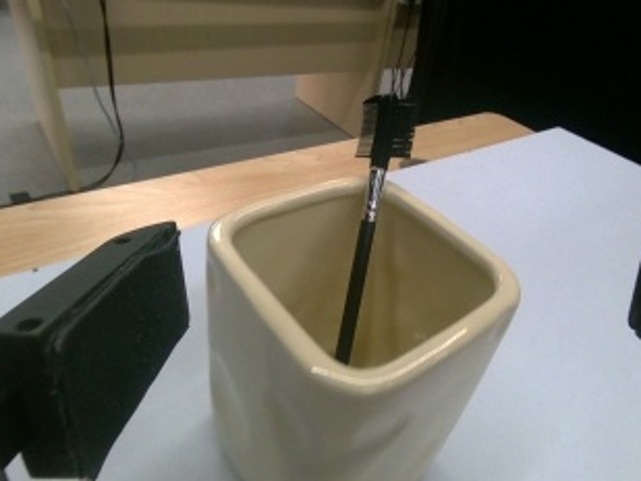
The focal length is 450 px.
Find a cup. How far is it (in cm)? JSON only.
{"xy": [322, 419], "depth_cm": 11.0}
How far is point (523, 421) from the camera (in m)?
0.230
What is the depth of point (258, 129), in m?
2.054
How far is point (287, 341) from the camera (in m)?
0.110
